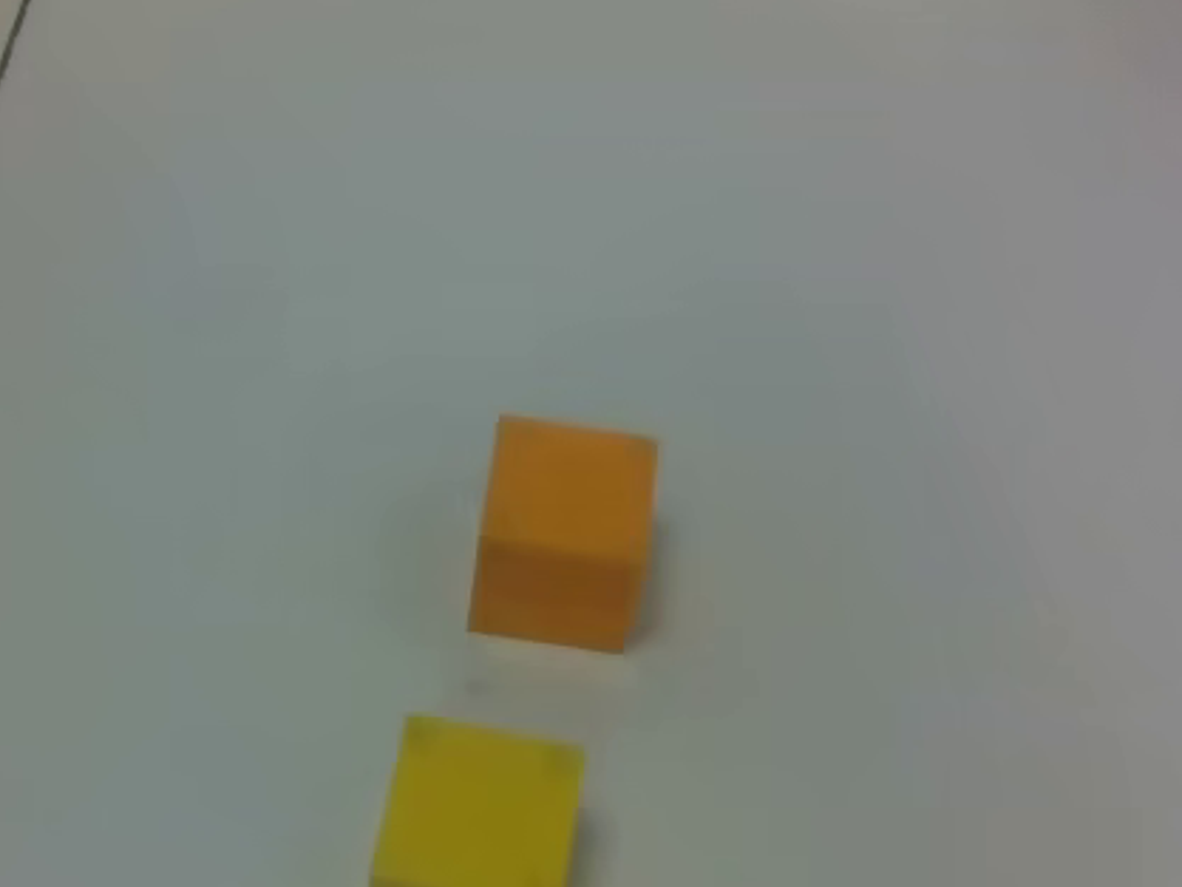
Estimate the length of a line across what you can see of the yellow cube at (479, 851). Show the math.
True span ≈ 4.1 cm
Opposite edges: (380, 831), (572, 871)
Span in pixels = √((572 - 380)² + (871 - 831)²) = 196 px
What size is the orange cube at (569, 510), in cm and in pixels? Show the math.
True span ≈ 5.5 cm
Opposite edges: (550, 641), (582, 426)
Span in pixels = √((582 - 550)² + (641 - 426)²) = 217 px
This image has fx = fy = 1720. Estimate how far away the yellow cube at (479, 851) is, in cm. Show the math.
Distance from the camera = focal length · true span / span in pixels = 1720 · 4.1 / 196 = 36.0 cm
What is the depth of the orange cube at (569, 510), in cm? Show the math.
Distance from the camera = focal length · true span / span in pixels = 1720 · 5.5 / 217 = 43.6 cm
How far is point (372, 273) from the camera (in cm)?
53.5
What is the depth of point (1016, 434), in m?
0.494
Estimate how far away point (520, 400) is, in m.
0.500
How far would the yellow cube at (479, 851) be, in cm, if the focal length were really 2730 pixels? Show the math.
Distance from the camera = focal length · true span / span in pixels = 2730 · 4.1 / 196 = 57.1 cm
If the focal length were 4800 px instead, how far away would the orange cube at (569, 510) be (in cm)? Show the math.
Distance from the camera = focal length · true span / span in pixels = 4800 · 5.5 / 217 = 121.7 cm
